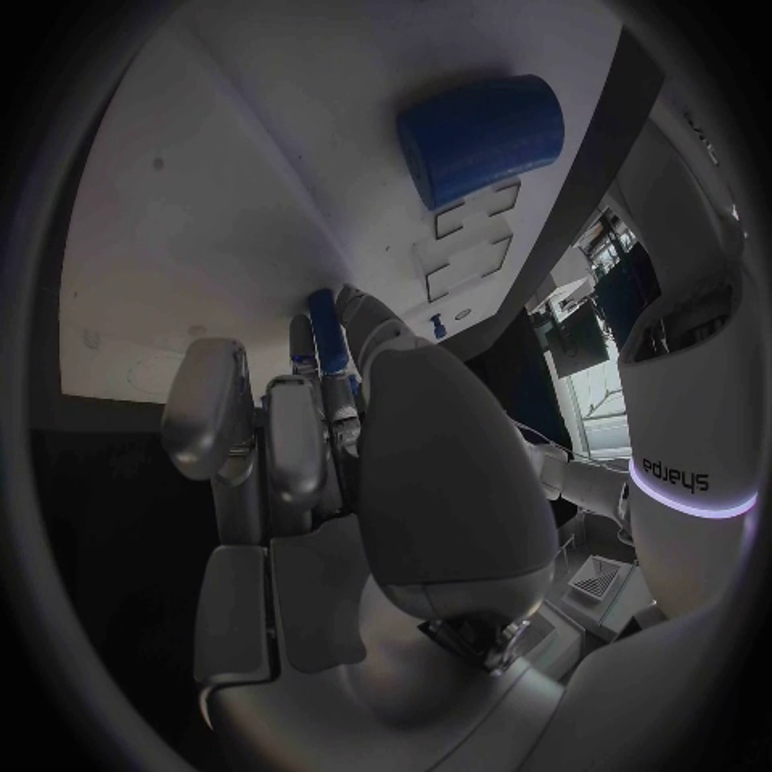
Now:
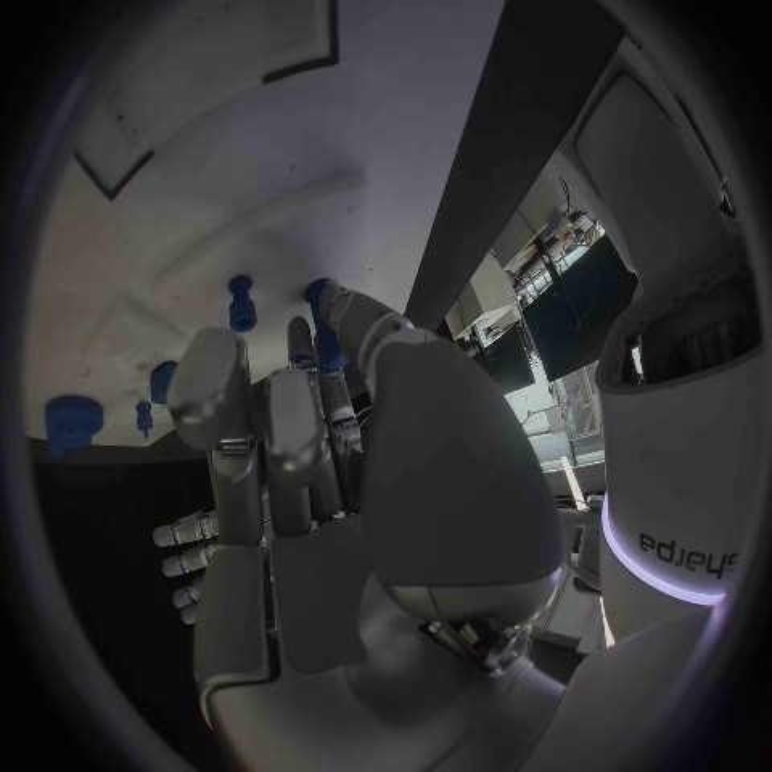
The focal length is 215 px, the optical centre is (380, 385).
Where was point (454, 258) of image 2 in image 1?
[528, 281]
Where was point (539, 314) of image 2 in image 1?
[609, 290]
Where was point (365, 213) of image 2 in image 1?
[489, 282]
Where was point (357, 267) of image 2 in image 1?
[480, 300]
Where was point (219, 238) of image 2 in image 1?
[435, 300]
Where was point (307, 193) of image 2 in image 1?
[471, 282]
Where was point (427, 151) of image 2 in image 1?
[517, 255]
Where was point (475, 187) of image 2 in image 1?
[539, 254]
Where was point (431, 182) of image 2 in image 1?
[518, 262]
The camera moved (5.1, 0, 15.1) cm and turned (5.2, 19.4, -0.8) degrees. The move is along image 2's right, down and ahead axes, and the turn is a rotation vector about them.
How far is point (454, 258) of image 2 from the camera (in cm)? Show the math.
Same point in image 1: (528, 281)
Lens distortion: too large to triangulate
Depth: about 18.3 cm
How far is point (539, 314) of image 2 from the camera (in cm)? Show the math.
Same point in image 1: (609, 290)
Lens distortion: too large to triangulate
Depth: about 90.0 cm
